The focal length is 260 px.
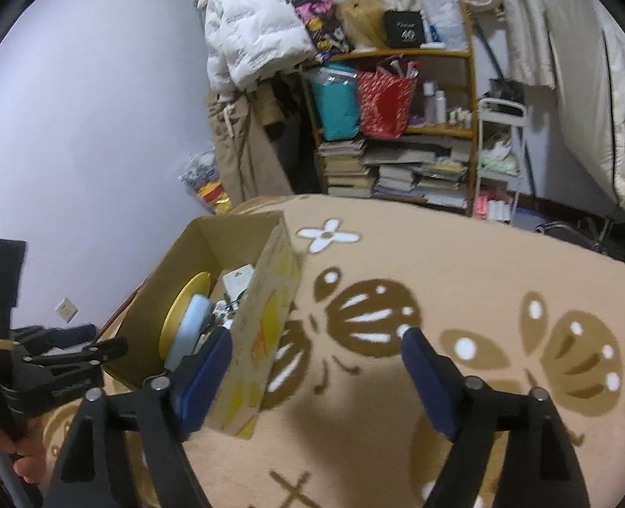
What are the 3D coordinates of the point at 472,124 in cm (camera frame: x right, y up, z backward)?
(60.1, 49.4, -74.4)

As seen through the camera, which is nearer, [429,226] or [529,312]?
[529,312]

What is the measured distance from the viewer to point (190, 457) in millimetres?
195

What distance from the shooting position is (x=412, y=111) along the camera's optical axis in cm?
89.0

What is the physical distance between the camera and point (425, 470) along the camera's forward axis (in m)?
0.155

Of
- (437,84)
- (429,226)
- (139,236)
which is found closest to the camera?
(429,226)

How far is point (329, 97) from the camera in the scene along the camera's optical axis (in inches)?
33.62

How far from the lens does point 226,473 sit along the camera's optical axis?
0.181 m

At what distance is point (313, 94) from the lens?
3.041ft

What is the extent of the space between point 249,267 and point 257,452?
0.253 m

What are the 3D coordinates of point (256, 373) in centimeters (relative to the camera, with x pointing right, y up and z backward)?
(-5.6, -11.9, -23.5)

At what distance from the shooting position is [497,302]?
10.50 inches

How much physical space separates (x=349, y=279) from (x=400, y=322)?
0.096m

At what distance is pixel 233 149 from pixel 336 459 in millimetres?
1144

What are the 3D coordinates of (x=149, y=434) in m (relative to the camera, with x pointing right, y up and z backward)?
(-0.045, -0.048, -0.046)

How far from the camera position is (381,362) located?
9.96 inches

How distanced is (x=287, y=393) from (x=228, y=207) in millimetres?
1097

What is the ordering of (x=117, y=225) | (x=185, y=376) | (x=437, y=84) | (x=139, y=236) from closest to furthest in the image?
(x=185, y=376), (x=437, y=84), (x=117, y=225), (x=139, y=236)

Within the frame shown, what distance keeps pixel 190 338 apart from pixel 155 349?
0.051m

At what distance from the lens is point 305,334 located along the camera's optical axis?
11.81 inches

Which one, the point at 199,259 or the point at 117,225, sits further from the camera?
the point at 117,225

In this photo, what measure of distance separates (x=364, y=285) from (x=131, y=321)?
0.294 metres

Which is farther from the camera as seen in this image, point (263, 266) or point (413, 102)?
point (413, 102)
